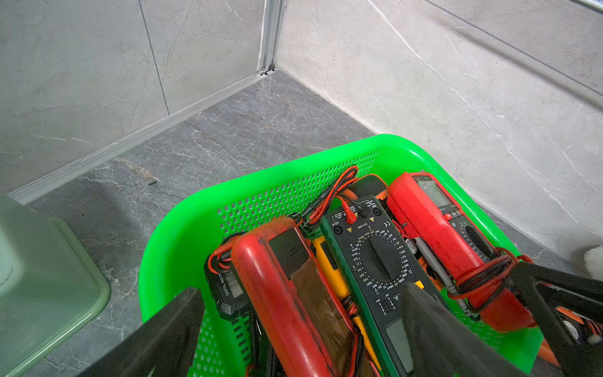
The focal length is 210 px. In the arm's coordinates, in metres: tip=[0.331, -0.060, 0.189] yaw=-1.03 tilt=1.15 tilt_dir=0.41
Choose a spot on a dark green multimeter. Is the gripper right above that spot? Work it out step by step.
Dark green multimeter: at (369, 247)
Where the gripper would land: (272, 320)
Error right in the image ≈ 0.104 m
Error up in the image ≈ 0.068 m
Image right, in the arm's axes = (cos(yaw), sin(yaw)) = (cos(-1.03), sin(-1.03)) = (0.515, -0.857)
Image up, in the arm's axes = (-sin(yaw), cos(yaw)) = (0.857, 0.515)
Move = error right × image right + error up × image up = 0.104 × (0.515, -0.857) + 0.068 × (0.857, 0.515) = (0.112, -0.054) m
Goal = tip + move = (0.331, -0.060) + (0.112, -0.054) = (0.443, -0.114) m
Distance to move = √(0.112² + (-0.054)²) = 0.124 m
Lined up (within 0.02 m)? 0.124 ≥ 0.02, so no
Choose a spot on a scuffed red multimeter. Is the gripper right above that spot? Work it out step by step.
Scuffed red multimeter: at (277, 294)
Where the gripper would land: (272, 320)
Error right in the image ≈ 0.001 m
Error up in the image ≈ 0.015 m
Image right, in the arm's axes = (cos(yaw), sin(yaw)) = (cos(-1.03), sin(-1.03)) = (0.515, -0.857)
Image up, in the arm's axes = (-sin(yaw), cos(yaw)) = (0.857, 0.515)
Move = error right × image right + error up × image up = 0.001 × (0.515, -0.857) + 0.015 × (0.857, 0.515) = (0.013, 0.007) m
Goal = tip + move = (0.331, -0.060) + (0.013, 0.007) = (0.344, -0.053) m
Distance to move = √(0.013² + 0.007²) = 0.015 m
Lined up (within 0.02 m)? 0.015 < 0.02, so yes
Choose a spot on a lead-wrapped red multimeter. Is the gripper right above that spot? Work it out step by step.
Lead-wrapped red multimeter: at (430, 222)
Where the gripper would land: (272, 320)
Error right in the image ≈ 0.178 m
Error up in the image ≈ 0.096 m
Image right, in the arm's axes = (cos(yaw), sin(yaw)) = (cos(-1.03), sin(-1.03)) = (0.515, -0.857)
Image up, in the arm's axes = (-sin(yaw), cos(yaw)) = (0.857, 0.515)
Move = error right × image right + error up × image up = 0.178 × (0.515, -0.857) + 0.096 × (0.857, 0.515) = (0.174, -0.103) m
Goal = tip + move = (0.331, -0.060) + (0.174, -0.103) = (0.505, -0.163) m
Distance to move = √(0.174² + (-0.103)²) = 0.202 m
Lined up (within 0.02 m)? 0.202 ≥ 0.02, so no
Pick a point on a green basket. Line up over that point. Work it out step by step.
Green basket: at (183, 235)
Where the gripper would land: (272, 320)
Error right in the image ≈ -0.079 m
Error up in the image ≈ 0.058 m
Image right, in the arm's axes = (cos(yaw), sin(yaw)) = (cos(-1.03), sin(-1.03)) = (0.515, -0.857)
Image up, in the arm's axes = (-sin(yaw), cos(yaw)) = (0.857, 0.515)
Move = error right × image right + error up × image up = -0.079 × (0.515, -0.857) + 0.058 × (0.857, 0.515) = (0.009, 0.098) m
Goal = tip + move = (0.331, -0.060) + (0.009, 0.098) = (0.340, 0.038) m
Distance to move = √(0.009² + 0.098²) = 0.098 m
Lined up already (within 0.02 m)? 0.098 ≥ 0.02, so no
